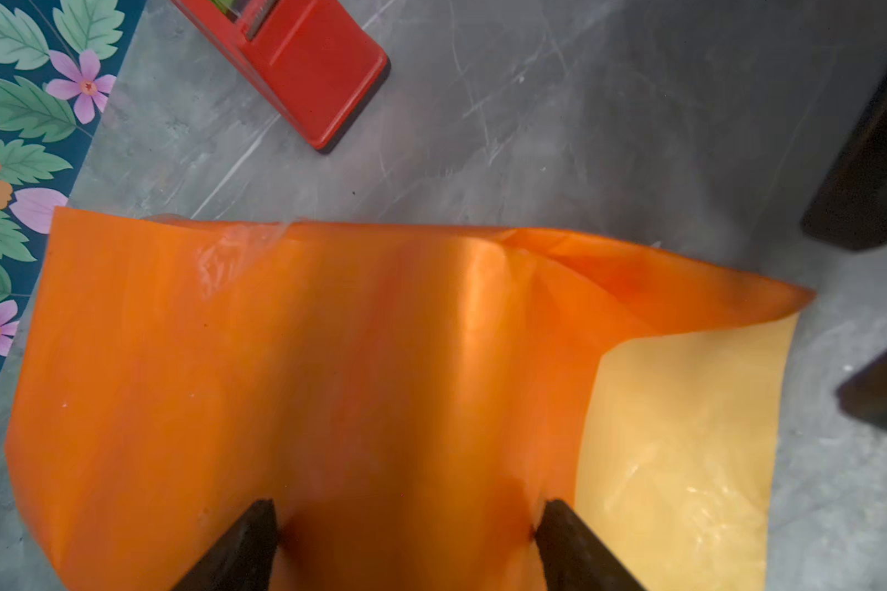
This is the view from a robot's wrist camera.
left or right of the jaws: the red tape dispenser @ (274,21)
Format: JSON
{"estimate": "left"}
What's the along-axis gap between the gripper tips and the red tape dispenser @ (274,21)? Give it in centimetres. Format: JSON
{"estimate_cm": 13.7}
